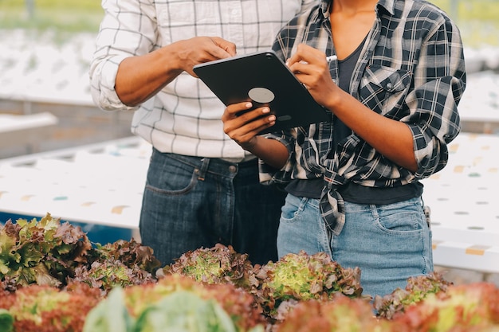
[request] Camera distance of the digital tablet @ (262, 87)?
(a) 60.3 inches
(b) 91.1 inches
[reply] b
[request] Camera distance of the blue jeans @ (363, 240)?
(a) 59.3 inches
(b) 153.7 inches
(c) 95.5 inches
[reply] c
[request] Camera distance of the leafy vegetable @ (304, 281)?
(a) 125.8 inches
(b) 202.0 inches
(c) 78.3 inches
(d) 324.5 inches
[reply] c
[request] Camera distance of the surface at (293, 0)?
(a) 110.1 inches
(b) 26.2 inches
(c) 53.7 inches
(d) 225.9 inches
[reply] a
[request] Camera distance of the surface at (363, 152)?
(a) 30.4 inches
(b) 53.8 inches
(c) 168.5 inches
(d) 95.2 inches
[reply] d
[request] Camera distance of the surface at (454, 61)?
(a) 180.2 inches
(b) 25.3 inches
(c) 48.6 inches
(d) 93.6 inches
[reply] d
